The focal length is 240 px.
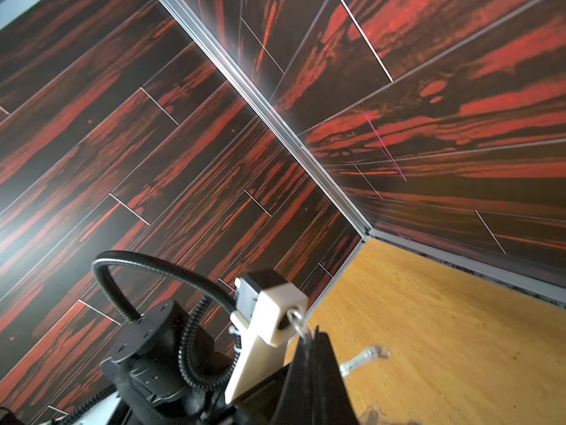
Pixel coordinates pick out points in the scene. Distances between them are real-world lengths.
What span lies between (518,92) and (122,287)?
0.84 m

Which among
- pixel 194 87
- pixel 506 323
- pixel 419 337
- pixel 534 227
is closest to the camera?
pixel 534 227

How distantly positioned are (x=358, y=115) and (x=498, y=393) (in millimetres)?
430

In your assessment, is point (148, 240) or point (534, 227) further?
point (148, 240)

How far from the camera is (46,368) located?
0.66 metres

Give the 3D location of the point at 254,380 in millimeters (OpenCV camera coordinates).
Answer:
(-19, 112, 173)

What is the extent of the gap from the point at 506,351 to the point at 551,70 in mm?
358

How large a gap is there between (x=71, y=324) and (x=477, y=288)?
0.93 m

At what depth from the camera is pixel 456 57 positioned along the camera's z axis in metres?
0.20

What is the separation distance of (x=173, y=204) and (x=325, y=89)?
0.50 m

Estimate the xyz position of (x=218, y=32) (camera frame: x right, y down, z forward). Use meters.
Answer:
(-0.146, -0.393, 0.572)

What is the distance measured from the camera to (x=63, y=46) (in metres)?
0.59

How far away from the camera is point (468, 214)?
351mm

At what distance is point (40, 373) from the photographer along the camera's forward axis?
654 mm

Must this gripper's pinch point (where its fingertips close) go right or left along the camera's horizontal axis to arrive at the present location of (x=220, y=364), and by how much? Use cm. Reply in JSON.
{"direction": "left", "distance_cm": 6.5}

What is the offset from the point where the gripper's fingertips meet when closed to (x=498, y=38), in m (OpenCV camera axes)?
(0.159, -0.179, 0.073)

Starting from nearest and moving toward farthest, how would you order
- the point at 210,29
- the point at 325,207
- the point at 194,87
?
the point at 210,29, the point at 194,87, the point at 325,207

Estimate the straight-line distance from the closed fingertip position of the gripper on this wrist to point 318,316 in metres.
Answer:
0.65

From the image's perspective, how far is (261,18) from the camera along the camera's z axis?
392 mm

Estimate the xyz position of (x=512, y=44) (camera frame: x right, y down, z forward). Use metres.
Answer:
(0.178, -0.122, 0.164)

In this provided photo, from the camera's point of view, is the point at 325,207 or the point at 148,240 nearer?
the point at 148,240

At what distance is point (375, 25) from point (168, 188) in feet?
1.99

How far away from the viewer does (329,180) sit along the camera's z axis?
0.76m

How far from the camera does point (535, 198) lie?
0.794 feet

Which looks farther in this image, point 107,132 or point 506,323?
point 107,132

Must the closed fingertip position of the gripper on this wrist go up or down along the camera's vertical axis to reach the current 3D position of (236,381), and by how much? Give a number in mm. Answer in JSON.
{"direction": "down", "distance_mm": 56}

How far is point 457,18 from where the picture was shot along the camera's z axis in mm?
180
